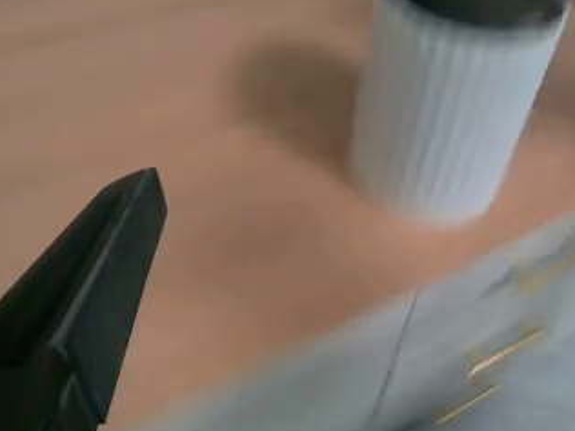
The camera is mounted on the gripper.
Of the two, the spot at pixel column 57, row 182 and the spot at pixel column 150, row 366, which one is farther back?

Comparing how far the spot at pixel column 57, row 182 and the spot at pixel column 150, row 366 are from the camera, the farther is the spot at pixel column 57, row 182.

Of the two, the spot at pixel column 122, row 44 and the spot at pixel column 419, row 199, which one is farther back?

Comparing how far the spot at pixel column 122, row 44 and the spot at pixel column 419, row 199 are from the camera, the farther is the spot at pixel column 122, row 44.

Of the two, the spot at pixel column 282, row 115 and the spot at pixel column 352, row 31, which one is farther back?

Comparing how far the spot at pixel column 282, row 115 and the spot at pixel column 352, row 31 are from the camera, the farther is the spot at pixel column 352, row 31.

